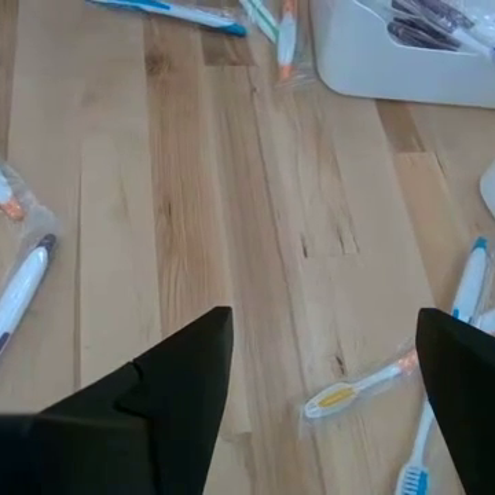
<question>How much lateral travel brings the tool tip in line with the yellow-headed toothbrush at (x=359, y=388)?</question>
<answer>Estimate: 3.5 centimetres to the right.</answer>
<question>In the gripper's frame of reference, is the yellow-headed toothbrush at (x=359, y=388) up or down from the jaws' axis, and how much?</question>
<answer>Move 11.2 centimetres down.</answer>
